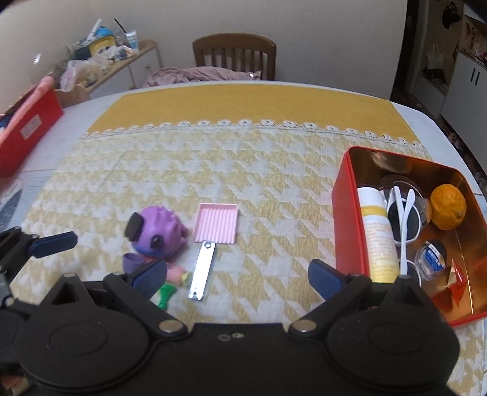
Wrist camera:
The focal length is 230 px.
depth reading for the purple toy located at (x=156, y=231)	0.183 m
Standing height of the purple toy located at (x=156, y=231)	0.050 m
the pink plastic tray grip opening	0.042 m
